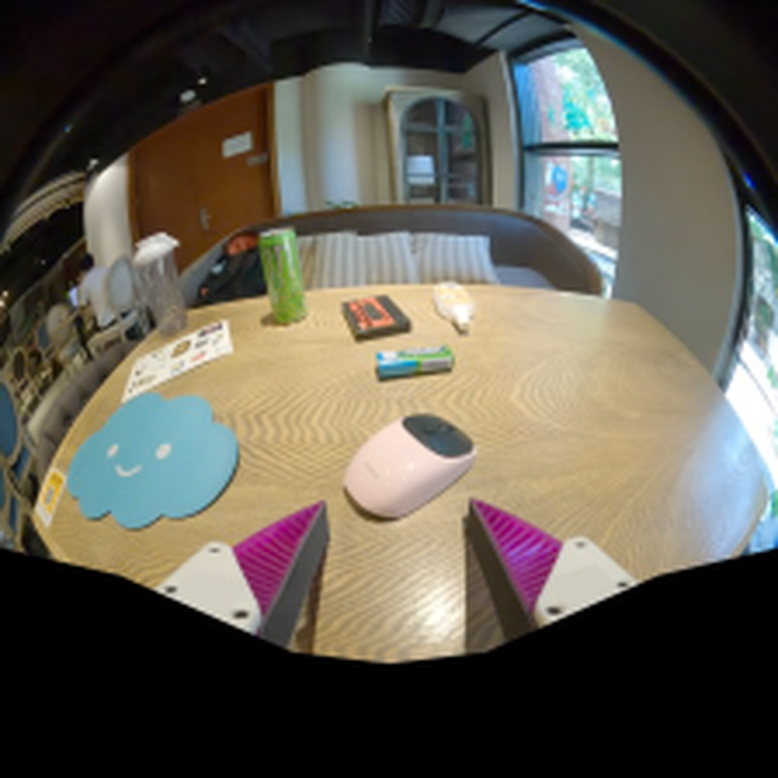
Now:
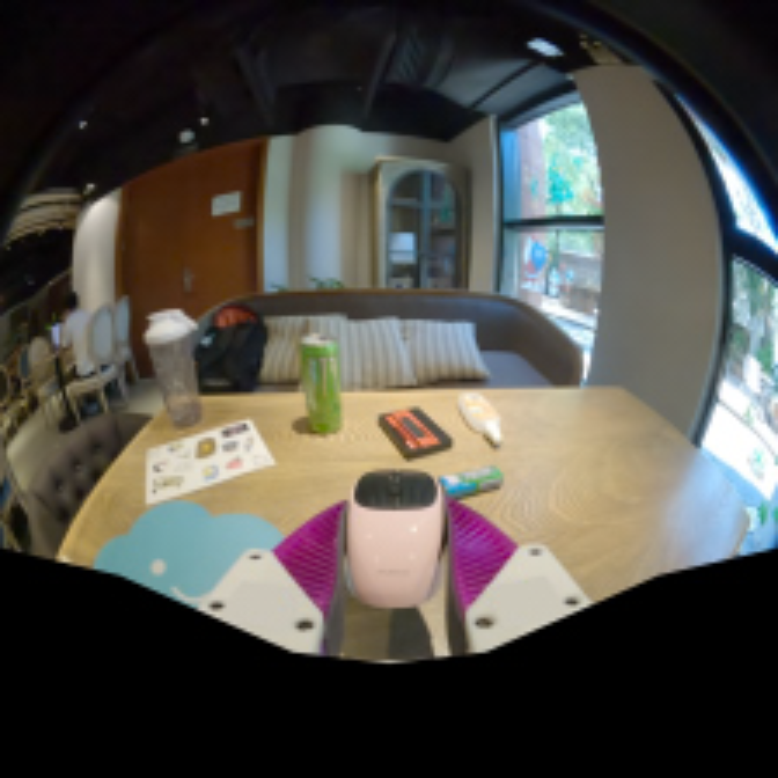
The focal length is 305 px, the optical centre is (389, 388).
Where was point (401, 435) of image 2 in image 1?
[356, 318]
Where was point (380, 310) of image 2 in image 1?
[390, 225]
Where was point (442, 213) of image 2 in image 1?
[464, 139]
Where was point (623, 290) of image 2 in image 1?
[642, 213]
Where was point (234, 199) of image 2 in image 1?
[245, 140]
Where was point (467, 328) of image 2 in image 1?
[480, 241]
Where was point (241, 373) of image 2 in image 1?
[248, 292]
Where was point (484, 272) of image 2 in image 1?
[506, 193]
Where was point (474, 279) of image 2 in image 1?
[496, 200]
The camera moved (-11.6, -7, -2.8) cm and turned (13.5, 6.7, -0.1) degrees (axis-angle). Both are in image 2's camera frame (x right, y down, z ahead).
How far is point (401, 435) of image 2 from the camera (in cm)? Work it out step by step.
In image 1: (356, 318)
Lens distortion: small
Corrected for the turn = (356, 318) rotated by (-13.5, -6.7, 0.1) degrees = (321, 390)
Parallax in x = 321 − 401 = -80 px
Pixels from centre = 321 − 389 = -68 px
Depth = (focal length × move right − pixels from centre × move ahead) ÷ parallax = (305 × (-11.6) − (-68) × (-2.8)) ÷ (-80) = (-3538 − 190.4) ÷ (-80) = -3728.4 ÷ (-80) = 46.6 cm
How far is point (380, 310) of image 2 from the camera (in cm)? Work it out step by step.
In image 1: (390, 225)
Lens distortion: too large to triangulate
Depth by eye ≈ 149.3 cm
